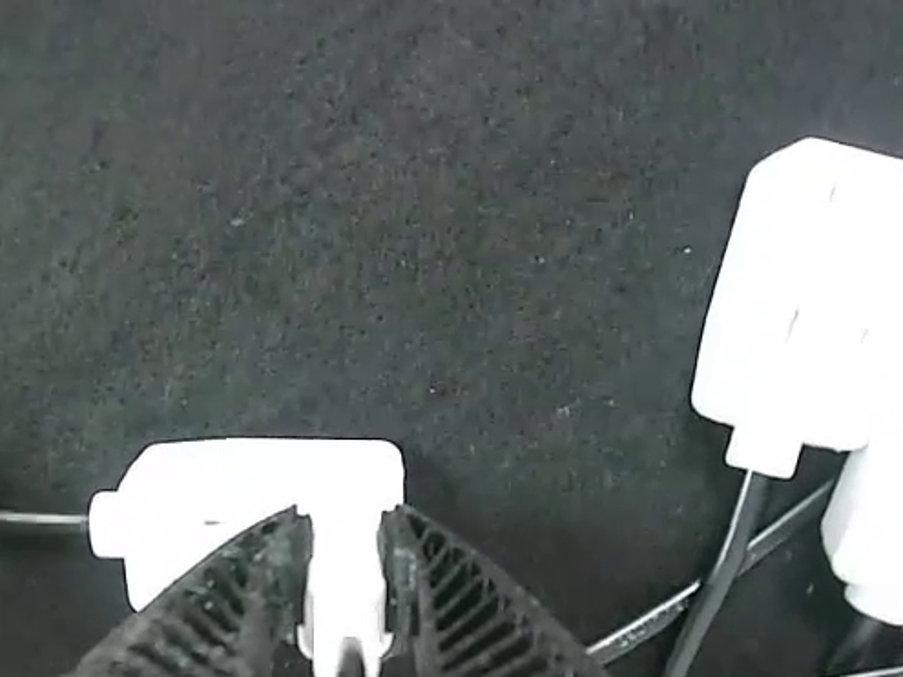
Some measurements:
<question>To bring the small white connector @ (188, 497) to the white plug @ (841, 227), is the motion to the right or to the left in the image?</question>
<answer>right</answer>
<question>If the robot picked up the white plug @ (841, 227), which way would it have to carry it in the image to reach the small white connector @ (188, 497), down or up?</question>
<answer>down</answer>
